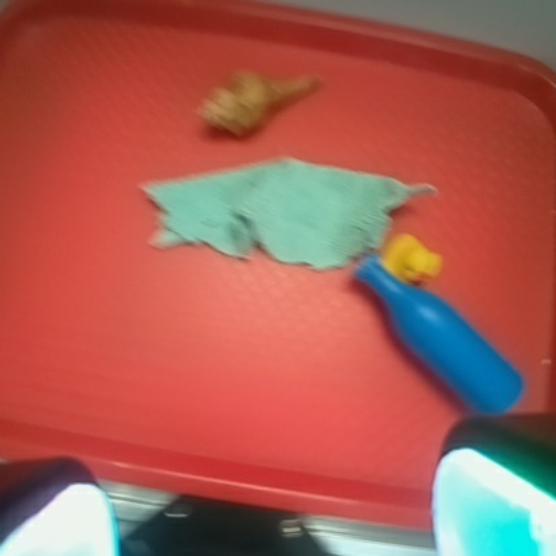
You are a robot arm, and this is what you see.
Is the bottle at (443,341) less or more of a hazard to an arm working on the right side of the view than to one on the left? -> more
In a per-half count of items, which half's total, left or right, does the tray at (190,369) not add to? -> right
